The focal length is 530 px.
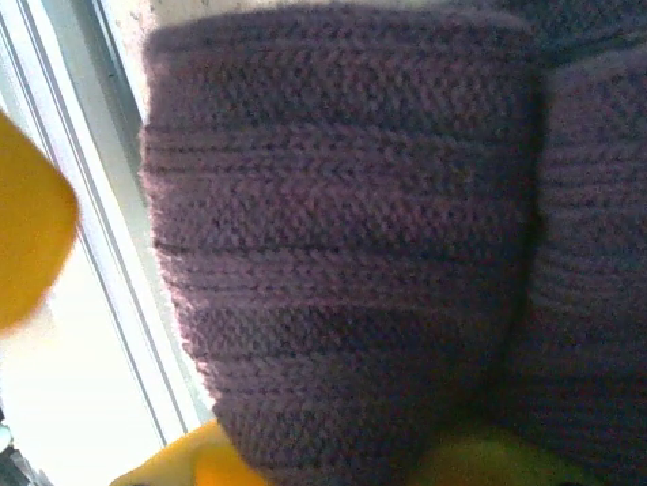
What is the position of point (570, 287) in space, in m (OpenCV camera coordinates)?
(0.028, 0.005, 0.059)

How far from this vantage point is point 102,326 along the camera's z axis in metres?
0.23

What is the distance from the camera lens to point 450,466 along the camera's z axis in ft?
0.23

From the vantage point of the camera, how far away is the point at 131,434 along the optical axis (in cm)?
26.3

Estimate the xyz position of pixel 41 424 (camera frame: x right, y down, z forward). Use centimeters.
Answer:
(-23.8, 15.2, 46.1)

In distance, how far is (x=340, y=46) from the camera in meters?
0.05

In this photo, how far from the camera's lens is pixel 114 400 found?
262 millimetres

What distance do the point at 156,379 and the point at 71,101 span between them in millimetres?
106

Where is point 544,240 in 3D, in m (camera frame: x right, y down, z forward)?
(0.025, 0.000, 0.059)

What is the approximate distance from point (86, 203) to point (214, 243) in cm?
16.3

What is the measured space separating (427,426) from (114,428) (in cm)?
25.7

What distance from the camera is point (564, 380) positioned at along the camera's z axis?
6.5 cm

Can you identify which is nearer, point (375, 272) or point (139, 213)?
point (375, 272)

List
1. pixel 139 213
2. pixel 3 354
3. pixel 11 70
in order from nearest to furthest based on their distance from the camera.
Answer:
pixel 139 213
pixel 11 70
pixel 3 354

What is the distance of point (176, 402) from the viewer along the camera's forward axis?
0.20 metres

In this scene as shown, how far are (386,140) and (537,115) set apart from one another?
17mm

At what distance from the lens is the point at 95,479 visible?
1.219 feet

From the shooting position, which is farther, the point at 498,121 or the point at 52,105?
the point at 52,105

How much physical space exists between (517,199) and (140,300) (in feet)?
0.54

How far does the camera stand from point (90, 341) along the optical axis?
25.7 centimetres

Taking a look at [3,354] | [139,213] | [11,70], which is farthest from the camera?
[3,354]

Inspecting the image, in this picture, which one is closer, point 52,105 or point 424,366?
point 424,366
